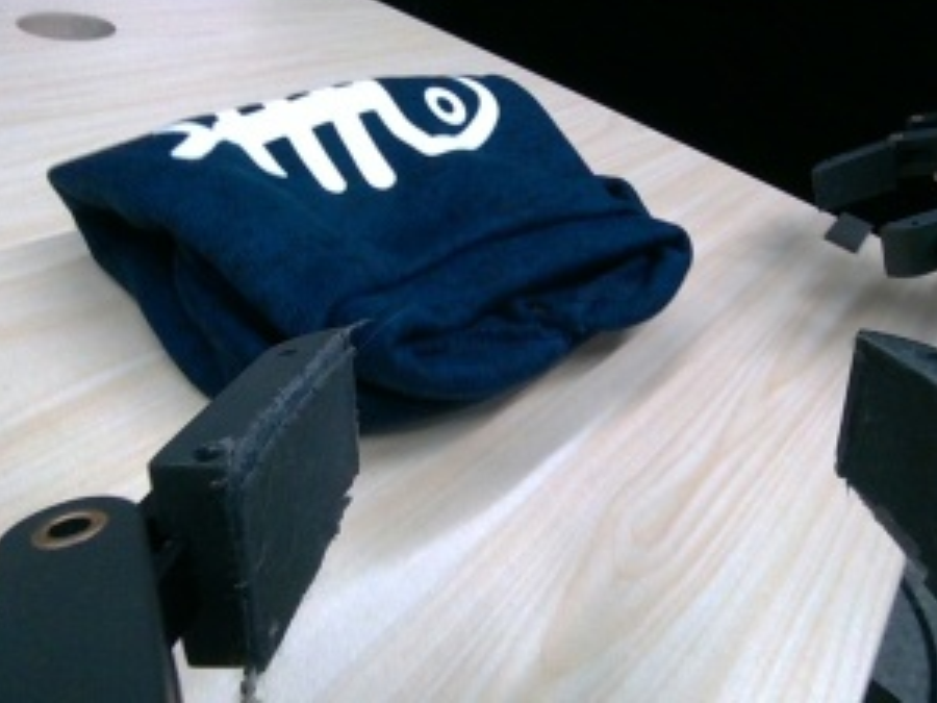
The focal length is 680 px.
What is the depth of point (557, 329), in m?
0.228
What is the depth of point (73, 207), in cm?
22.8
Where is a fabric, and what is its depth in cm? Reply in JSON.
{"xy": [385, 207], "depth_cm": 25.0}
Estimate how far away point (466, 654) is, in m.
0.167
